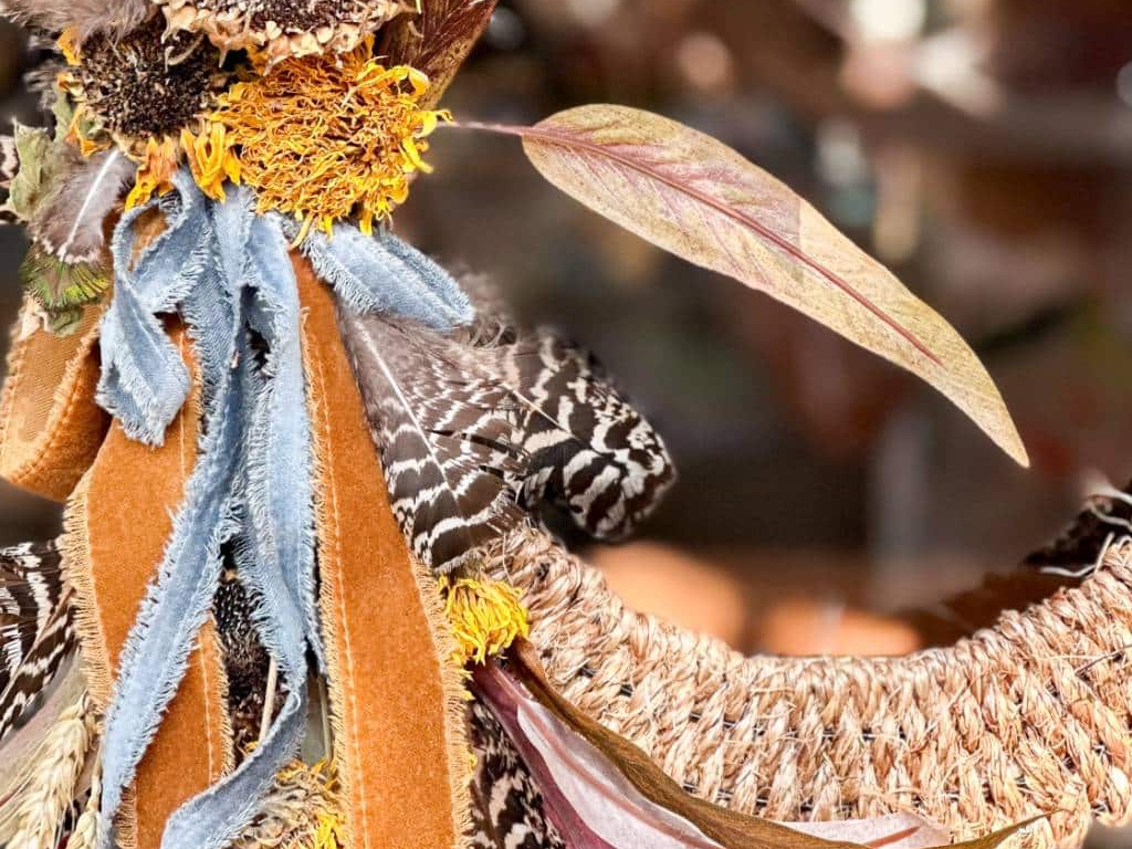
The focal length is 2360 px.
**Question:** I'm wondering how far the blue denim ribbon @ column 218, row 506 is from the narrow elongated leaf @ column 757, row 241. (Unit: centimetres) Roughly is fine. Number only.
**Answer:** 14

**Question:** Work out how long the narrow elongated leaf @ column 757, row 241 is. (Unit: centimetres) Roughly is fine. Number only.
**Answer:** 14

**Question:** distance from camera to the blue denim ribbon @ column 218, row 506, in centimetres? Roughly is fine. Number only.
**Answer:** 53

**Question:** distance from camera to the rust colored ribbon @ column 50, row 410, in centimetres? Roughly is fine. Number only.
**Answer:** 56

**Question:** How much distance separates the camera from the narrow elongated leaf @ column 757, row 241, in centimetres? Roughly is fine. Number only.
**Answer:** 54

